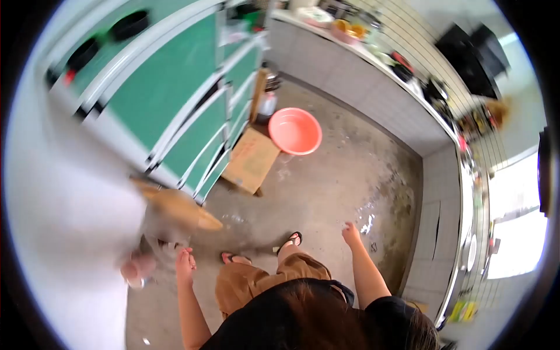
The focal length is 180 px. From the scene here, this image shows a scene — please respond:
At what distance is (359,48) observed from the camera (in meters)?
1.047

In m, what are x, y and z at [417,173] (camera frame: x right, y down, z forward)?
(1.669, 0.002, 1.662)

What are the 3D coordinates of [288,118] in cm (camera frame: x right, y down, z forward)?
(8.5, -41.9, 133.2)

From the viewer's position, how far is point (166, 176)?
0.575 metres

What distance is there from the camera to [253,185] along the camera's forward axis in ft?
4.116

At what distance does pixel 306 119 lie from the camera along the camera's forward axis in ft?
4.491

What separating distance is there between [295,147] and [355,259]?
1020 millimetres

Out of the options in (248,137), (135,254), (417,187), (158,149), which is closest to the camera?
(158,149)

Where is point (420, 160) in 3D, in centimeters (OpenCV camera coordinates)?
(175.5, -15.0, 168.4)

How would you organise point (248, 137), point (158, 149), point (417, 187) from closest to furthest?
point (158, 149) < point (248, 137) < point (417, 187)

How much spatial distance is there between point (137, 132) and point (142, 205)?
0.805 meters

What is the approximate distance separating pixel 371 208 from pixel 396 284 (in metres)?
0.925

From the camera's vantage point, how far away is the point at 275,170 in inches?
55.07

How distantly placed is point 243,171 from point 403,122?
1514mm

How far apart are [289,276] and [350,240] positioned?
244mm

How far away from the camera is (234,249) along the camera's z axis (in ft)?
3.924

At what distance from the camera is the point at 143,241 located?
0.878 m

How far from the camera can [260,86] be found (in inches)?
41.27

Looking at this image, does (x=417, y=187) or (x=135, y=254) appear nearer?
(x=135, y=254)

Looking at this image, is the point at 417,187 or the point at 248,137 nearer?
the point at 248,137

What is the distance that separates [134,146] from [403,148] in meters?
2.264

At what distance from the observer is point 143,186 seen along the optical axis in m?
0.894
